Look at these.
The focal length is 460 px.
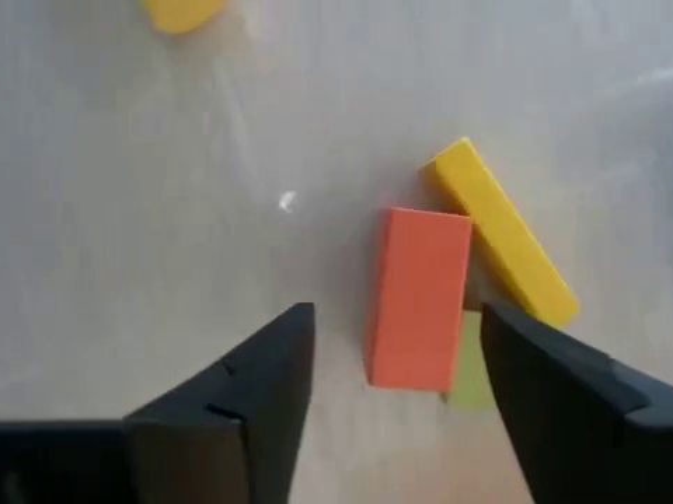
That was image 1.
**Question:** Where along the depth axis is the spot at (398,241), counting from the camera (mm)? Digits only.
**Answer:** 152

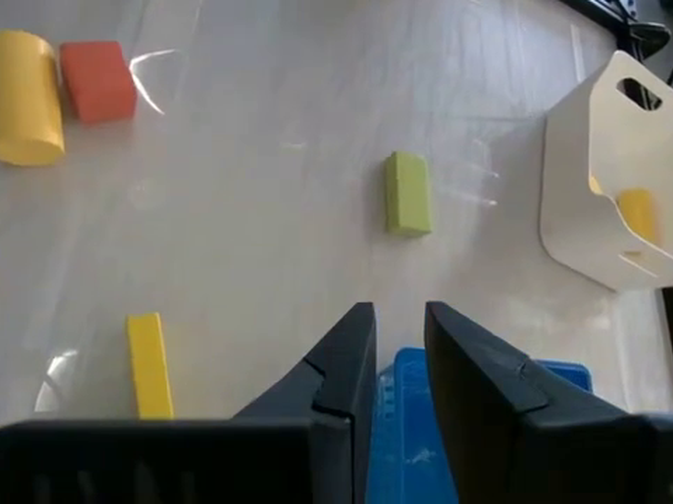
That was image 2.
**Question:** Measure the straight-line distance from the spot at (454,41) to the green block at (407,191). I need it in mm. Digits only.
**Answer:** 194

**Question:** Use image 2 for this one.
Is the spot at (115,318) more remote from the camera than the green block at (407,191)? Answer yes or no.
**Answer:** No

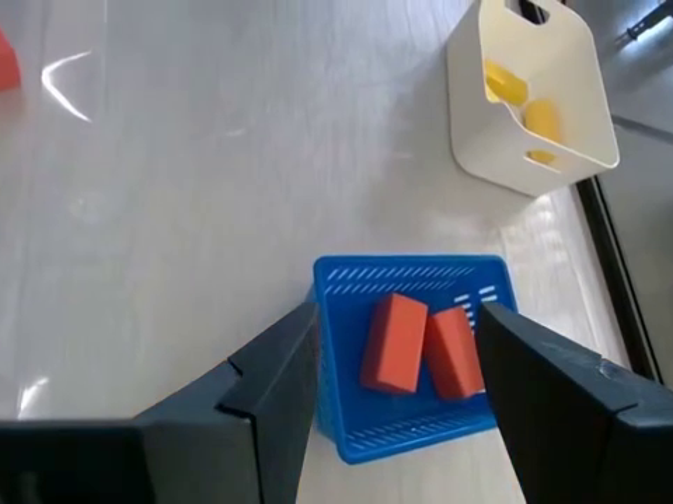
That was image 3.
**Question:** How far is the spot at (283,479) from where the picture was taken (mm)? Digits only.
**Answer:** 76

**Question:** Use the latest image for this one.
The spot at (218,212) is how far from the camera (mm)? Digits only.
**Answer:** 309

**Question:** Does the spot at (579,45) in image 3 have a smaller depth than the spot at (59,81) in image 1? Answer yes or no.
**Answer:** No

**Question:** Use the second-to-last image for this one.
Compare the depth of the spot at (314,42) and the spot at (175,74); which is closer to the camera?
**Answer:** spot at (175,74)

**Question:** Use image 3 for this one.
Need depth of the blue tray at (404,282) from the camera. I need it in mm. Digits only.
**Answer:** 321

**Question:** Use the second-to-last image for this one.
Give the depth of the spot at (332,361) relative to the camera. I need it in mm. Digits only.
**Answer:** 74

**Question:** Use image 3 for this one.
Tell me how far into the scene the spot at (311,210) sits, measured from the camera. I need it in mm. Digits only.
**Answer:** 340

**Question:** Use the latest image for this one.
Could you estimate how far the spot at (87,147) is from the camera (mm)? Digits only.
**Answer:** 287

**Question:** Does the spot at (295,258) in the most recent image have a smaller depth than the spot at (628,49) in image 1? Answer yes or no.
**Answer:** No

